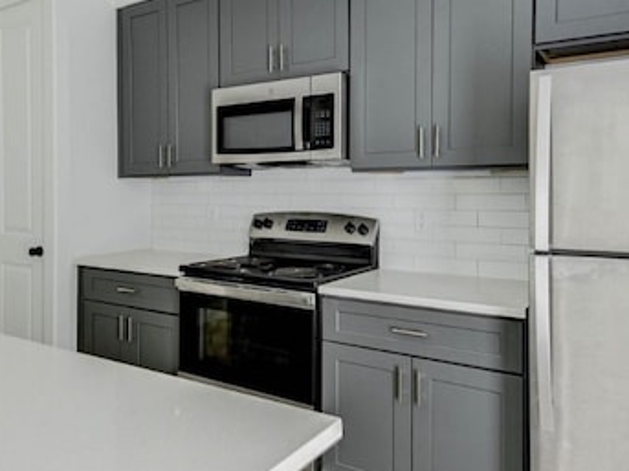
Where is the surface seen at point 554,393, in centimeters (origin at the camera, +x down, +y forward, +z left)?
(45, 186, -68)

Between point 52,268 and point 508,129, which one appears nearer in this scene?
point 508,129

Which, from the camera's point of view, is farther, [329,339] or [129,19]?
[129,19]

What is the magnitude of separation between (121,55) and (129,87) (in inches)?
7.9

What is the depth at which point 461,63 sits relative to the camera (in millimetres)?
2402

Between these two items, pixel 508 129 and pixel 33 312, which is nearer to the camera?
pixel 508 129

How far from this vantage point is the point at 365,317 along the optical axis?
7.87ft

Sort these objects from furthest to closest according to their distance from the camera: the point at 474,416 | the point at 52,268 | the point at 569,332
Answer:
1. the point at 52,268
2. the point at 474,416
3. the point at 569,332

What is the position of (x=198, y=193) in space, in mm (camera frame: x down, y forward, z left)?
(-253, 3555, 690)

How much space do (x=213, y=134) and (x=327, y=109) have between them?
0.67 m

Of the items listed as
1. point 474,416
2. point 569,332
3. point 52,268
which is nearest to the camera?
point 569,332

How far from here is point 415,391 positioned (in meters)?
2.32

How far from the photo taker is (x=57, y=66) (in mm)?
3158

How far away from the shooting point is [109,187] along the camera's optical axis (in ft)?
11.3

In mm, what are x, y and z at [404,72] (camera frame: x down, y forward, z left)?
(-673, 2529, -361)

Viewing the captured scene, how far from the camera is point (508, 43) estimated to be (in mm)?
2300

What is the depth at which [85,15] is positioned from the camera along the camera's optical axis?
3241 millimetres

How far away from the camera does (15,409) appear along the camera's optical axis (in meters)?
1.08

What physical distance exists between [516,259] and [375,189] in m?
0.71

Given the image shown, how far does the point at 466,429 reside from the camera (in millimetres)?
2237

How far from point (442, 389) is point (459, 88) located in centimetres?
113

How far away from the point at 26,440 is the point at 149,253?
8.92ft

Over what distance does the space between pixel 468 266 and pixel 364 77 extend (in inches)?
36.9
